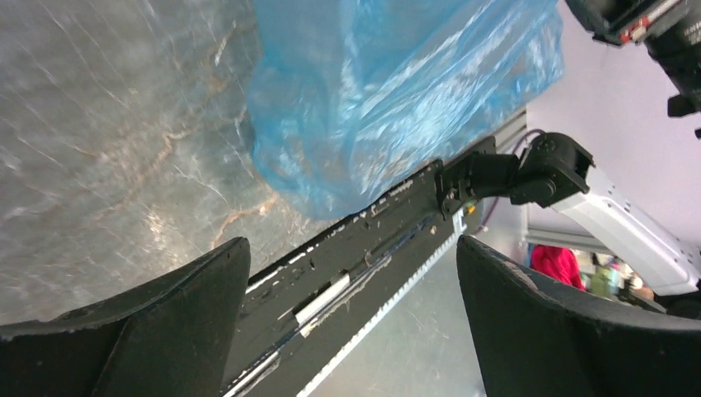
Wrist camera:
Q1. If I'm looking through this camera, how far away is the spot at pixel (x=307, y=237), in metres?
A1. Looks like 0.302 m.

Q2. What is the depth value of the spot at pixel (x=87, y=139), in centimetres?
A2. It's 17.9 cm away.

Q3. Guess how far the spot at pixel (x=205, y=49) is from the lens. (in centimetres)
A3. The spot at pixel (x=205, y=49) sits about 21.9 cm away.

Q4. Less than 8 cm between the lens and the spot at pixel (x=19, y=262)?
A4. no

